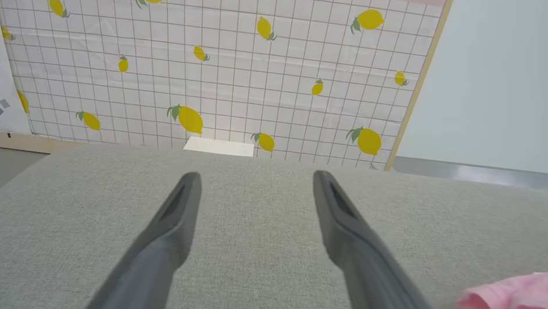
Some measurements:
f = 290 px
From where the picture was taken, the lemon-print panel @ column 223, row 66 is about 33 in away.
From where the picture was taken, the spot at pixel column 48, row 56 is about 31 in away.
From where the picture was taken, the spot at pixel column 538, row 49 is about 39 in away.
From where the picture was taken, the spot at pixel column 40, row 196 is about 12 in away.
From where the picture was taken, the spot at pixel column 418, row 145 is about 45 in away.
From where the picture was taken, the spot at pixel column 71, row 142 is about 36 in away.
